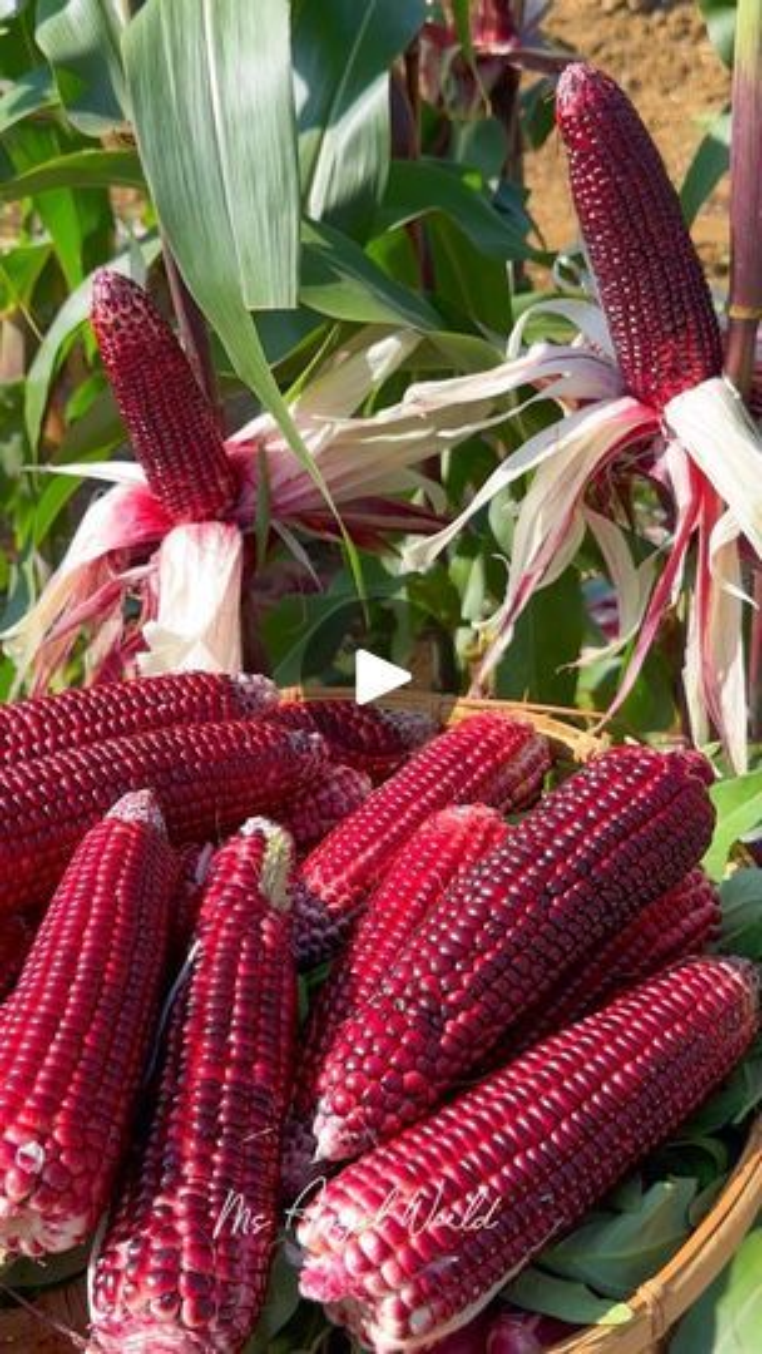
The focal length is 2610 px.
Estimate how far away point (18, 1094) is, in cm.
76.3
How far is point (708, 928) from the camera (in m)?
0.894
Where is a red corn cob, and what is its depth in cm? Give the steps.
Pixel: (512, 939)
Edges: (317, 1134), (693, 753)
Span in the image = √((693 − 317)² + (1134 − 753)²) = 535 px
True span ≈ 17.0 cm
Distance from the camera = focal length × true span ÷ span in the image = 2610 × 17.0 ÷ 535 = 82.9 cm
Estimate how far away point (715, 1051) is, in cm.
82.8
